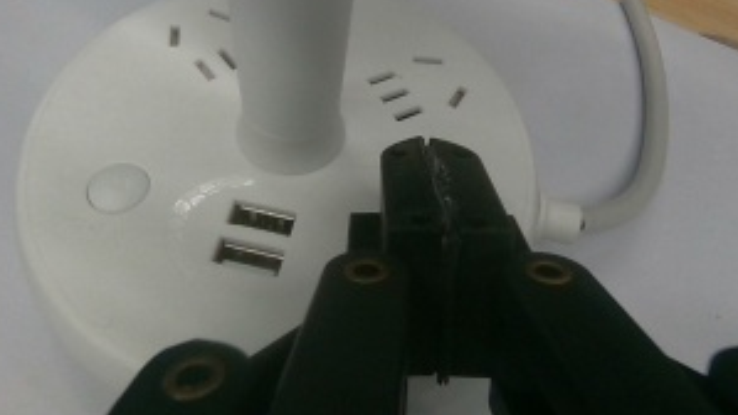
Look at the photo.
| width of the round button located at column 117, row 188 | 1.2 centimetres |
